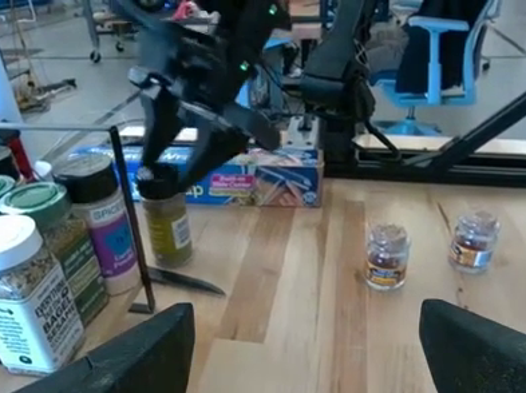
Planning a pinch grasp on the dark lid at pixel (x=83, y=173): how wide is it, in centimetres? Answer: 3.6cm.
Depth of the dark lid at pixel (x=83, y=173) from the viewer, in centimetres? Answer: 30.8cm.
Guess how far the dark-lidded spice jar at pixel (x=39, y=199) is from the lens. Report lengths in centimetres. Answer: 28.8cm.
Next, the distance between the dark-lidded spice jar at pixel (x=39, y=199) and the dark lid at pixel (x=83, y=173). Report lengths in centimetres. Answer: 3.6cm.
